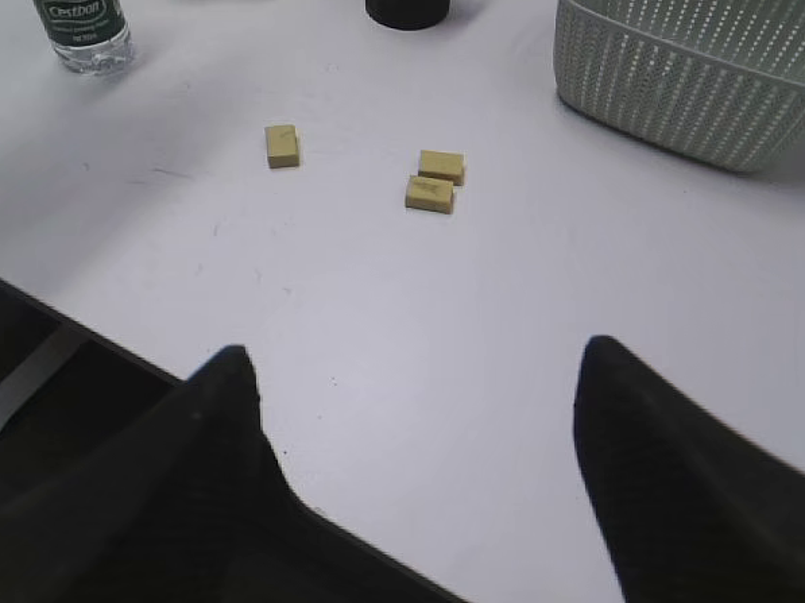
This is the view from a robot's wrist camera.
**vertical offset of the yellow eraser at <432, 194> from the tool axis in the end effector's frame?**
Shift 7.4cm down.

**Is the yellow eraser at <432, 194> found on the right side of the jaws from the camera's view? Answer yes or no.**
Yes

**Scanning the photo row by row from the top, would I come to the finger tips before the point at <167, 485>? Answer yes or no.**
Yes.

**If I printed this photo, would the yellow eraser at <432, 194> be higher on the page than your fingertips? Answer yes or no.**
Yes.

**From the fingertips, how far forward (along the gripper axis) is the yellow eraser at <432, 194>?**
32.0cm in the pointing direction.

